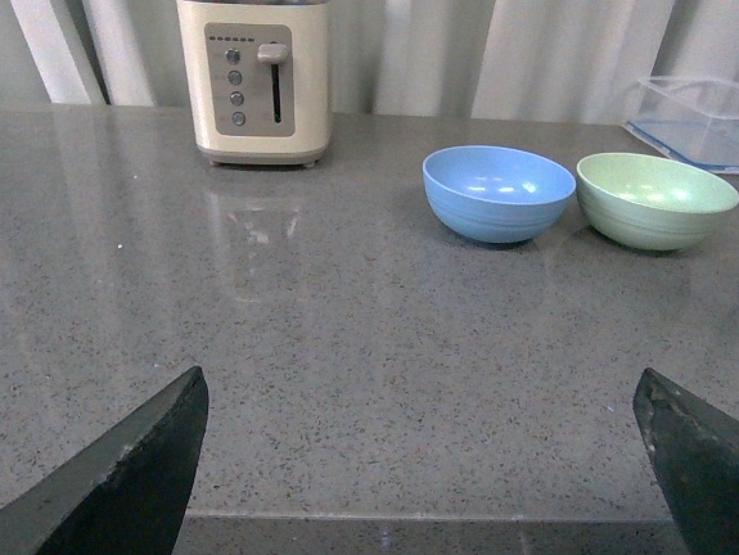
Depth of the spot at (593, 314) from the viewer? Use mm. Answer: 374 mm
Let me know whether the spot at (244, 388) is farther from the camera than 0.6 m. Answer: No
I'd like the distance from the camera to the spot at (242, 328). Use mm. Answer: 344 mm
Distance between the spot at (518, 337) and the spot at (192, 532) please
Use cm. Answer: 23 cm
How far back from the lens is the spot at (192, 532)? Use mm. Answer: 234 mm
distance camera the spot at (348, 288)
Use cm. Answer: 39 cm
